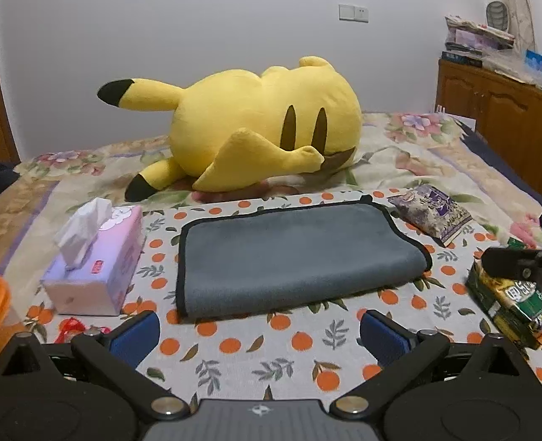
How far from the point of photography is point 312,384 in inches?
9.76

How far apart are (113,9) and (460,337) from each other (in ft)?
5.871

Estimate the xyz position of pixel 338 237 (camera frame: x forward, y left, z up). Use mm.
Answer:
(416, -91, -22)

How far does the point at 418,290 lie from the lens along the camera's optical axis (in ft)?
1.118

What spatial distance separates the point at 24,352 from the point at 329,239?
1.235 ft

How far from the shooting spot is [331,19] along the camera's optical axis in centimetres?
139.4

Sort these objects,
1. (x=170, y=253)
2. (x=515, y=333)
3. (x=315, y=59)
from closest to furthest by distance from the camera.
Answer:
1. (x=515, y=333)
2. (x=170, y=253)
3. (x=315, y=59)

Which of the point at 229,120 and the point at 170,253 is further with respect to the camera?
the point at 229,120

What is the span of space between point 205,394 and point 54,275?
21.1 centimetres

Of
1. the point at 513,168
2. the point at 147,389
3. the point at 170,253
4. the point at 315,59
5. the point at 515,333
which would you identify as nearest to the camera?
the point at 147,389

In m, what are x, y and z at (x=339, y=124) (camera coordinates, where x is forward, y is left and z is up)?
(0.570, -0.131, 0.184)

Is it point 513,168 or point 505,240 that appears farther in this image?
point 513,168

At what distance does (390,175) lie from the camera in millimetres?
652

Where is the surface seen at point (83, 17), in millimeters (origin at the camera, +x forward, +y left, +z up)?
(1131, 941, 1068)

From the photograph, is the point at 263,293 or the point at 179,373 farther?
the point at 263,293

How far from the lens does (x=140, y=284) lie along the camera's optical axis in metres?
0.358

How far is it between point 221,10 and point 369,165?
3.925 ft

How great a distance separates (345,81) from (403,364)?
2.024 feet

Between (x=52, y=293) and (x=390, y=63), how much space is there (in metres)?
1.875

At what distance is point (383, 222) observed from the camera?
1.450 feet

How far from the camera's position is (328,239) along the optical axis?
41.1cm

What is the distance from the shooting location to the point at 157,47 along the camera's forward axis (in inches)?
52.42

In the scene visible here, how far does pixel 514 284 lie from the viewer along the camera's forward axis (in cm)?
28.0
